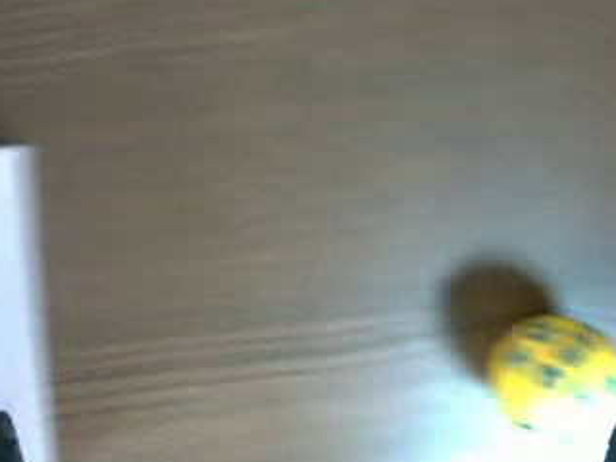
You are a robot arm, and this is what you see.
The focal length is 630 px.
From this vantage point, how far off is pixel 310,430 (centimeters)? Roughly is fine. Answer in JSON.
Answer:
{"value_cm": 34}
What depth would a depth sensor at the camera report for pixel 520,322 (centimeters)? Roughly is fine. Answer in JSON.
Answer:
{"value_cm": 34}
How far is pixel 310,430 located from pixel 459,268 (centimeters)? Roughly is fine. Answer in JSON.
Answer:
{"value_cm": 12}
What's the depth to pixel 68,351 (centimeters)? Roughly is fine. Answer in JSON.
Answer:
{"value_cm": 32}
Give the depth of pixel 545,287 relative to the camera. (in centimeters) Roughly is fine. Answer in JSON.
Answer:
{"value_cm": 34}
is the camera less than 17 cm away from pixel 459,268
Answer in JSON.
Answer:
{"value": false}
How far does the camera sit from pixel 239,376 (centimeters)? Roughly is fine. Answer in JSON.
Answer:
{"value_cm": 33}
